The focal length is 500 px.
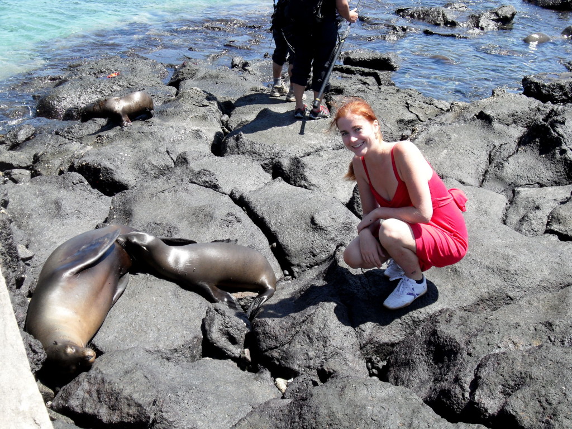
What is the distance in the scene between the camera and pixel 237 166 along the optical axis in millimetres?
5188

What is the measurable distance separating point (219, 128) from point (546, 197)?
3.94 metres

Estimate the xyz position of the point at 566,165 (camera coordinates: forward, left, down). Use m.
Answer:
(5.02, -2.79, -0.49)

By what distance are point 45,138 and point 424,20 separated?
13.6 m

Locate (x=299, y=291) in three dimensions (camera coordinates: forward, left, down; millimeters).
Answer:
(3660, -99, 557)

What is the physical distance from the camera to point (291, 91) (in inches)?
285

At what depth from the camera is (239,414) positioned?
263cm

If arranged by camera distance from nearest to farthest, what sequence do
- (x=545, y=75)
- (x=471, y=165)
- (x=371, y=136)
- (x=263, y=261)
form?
(x=371, y=136) → (x=263, y=261) → (x=471, y=165) → (x=545, y=75)

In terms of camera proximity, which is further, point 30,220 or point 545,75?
point 545,75

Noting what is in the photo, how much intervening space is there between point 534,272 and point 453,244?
784 millimetres

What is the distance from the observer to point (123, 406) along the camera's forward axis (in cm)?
264

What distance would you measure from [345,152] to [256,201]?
5.05 ft

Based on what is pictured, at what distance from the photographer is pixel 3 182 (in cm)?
546

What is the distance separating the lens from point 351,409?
2.29 meters

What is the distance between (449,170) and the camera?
17.2 feet

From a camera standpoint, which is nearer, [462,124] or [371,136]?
[371,136]

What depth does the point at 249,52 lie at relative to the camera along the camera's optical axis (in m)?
12.9

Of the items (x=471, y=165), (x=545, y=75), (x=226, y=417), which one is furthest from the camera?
(x=545, y=75)

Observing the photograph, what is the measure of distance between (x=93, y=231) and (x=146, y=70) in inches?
277

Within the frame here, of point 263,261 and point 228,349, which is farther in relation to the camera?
point 263,261

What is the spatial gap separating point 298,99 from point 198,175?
215 centimetres

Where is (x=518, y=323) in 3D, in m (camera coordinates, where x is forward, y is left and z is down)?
(2.81, -1.30, 0.61)

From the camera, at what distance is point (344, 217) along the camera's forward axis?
4.32 meters
